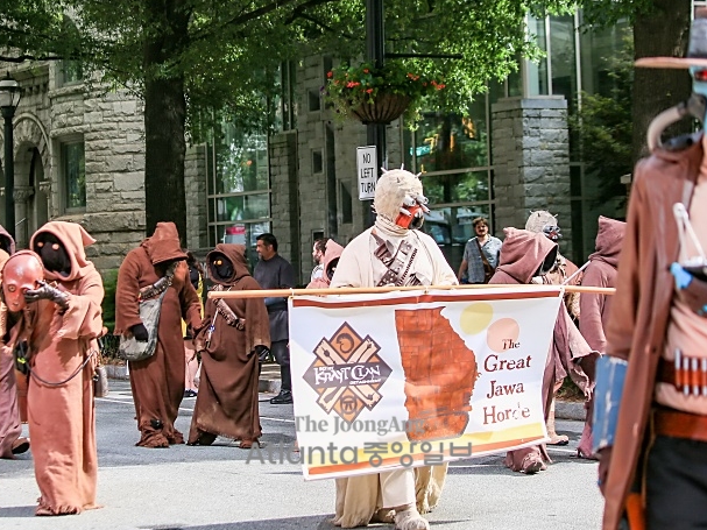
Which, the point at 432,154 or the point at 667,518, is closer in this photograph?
the point at 667,518

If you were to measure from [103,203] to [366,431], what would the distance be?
2650 cm

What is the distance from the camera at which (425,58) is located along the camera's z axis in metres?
22.4

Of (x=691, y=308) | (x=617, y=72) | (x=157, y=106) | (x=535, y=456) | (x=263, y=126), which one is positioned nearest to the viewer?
(x=691, y=308)

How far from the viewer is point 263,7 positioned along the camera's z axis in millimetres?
21060

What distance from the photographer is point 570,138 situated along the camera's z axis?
84.0 ft

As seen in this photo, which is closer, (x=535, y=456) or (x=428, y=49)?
(x=535, y=456)

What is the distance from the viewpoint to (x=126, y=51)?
22.9 metres

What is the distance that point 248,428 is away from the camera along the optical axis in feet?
42.8

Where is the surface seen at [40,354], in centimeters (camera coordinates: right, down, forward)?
(-203, 58, 941)

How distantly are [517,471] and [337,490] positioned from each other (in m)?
2.52

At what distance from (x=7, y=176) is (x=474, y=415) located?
19028mm

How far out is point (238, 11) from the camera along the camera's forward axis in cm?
2117

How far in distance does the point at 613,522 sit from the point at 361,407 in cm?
421

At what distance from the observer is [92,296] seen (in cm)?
960

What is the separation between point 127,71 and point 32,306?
44.5 feet

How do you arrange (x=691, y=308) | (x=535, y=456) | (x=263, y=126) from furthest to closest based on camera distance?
(x=263, y=126) → (x=535, y=456) → (x=691, y=308)

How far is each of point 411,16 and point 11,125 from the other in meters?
7.48

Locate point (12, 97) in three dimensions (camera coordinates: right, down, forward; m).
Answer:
(-5.86, -2.88, 24.88)

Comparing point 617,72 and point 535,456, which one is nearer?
point 535,456

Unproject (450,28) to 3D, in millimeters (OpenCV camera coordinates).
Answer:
(1454, -3556, 21767)

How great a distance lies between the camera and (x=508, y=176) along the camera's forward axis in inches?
1011

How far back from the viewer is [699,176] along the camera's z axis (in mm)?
3971
